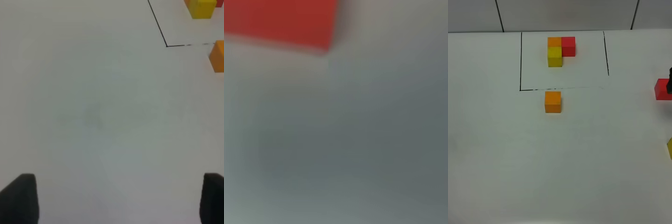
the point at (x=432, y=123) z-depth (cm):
23.6
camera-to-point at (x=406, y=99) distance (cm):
23.5
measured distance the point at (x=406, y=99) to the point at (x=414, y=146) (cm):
1.8
